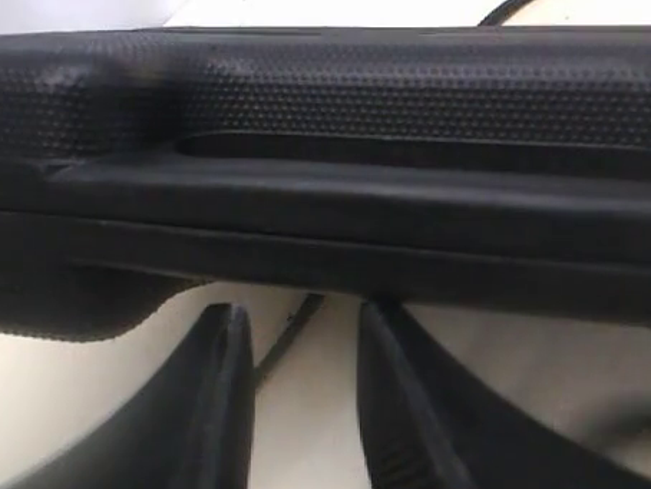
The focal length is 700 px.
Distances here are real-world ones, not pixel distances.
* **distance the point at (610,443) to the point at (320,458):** 56 mm.
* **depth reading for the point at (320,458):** 149 mm.
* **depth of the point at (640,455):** 139 mm.
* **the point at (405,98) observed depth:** 89 mm.
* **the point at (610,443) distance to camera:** 140 mm.
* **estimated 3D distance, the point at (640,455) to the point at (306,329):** 67 mm.
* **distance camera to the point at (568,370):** 139 mm.
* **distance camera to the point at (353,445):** 148 mm.
